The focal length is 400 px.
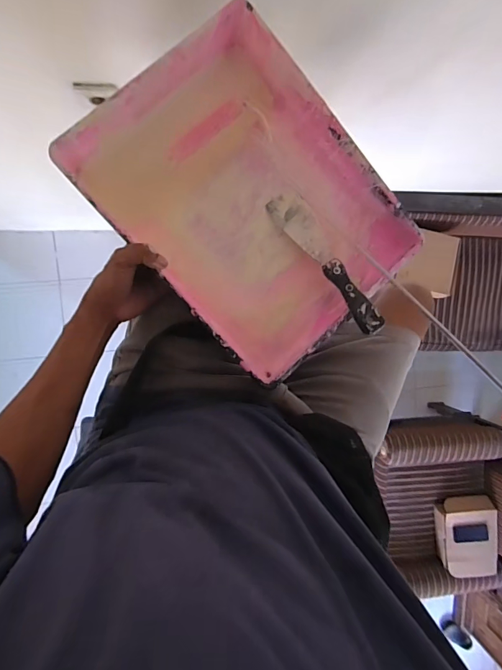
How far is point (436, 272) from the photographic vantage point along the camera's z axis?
72.04 inches

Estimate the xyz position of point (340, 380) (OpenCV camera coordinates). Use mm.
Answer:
(123, 62, 551)

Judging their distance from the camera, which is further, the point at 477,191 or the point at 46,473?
the point at 477,191

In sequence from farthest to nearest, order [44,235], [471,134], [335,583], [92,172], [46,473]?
[44,235] → [471,134] → [92,172] → [46,473] → [335,583]

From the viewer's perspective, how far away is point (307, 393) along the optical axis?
542mm

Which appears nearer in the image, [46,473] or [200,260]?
[46,473]

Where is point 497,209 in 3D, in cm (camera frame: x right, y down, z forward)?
(102.1, -52.0, 165.3)

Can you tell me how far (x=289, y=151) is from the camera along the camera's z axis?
1.639 ft

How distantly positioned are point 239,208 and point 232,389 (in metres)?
0.223

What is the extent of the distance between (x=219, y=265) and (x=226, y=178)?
10.8cm

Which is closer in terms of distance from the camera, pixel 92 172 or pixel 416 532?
pixel 92 172

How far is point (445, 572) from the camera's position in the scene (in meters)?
2.147

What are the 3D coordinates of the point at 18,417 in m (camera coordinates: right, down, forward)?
(-0.223, 0.079, 0.382)

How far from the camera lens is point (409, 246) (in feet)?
1.673

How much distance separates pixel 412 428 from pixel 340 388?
5.488 ft

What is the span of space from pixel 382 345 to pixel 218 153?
0.334 metres

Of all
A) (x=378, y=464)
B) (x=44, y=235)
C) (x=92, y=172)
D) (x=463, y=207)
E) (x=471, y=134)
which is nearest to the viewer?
(x=92, y=172)

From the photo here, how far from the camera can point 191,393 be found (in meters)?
0.459

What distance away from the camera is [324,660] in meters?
0.236

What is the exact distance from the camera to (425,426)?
6.621 feet

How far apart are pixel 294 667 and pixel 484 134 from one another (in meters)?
1.727

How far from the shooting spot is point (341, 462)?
1.473 ft

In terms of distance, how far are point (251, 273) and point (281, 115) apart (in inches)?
8.27
